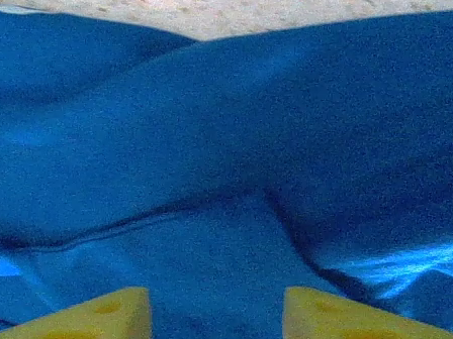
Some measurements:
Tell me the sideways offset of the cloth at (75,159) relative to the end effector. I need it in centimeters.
4.9cm to the left.
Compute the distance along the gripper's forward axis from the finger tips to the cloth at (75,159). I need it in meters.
About 0.056m.
